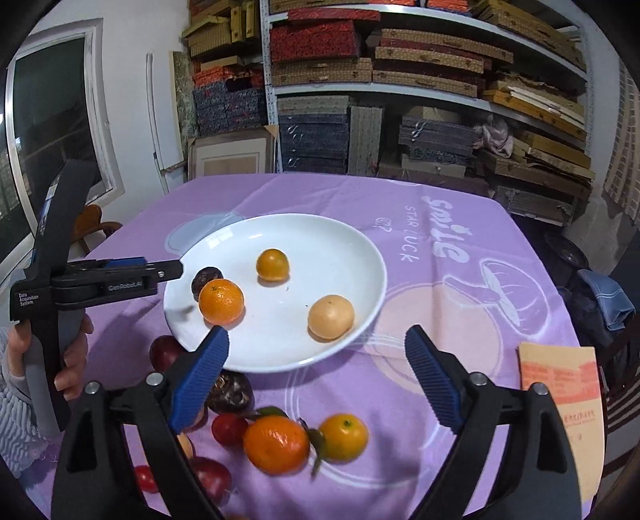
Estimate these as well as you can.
**The point at (447, 431): more than 80 millimeters from the lens or not?**
yes

**Where in the image can you see a yellow-orange fruit?**
(344, 437)

**Is a small orange fruit visible?**
yes

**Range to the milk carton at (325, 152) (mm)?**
I can't tell, because I don't see any milk carton.

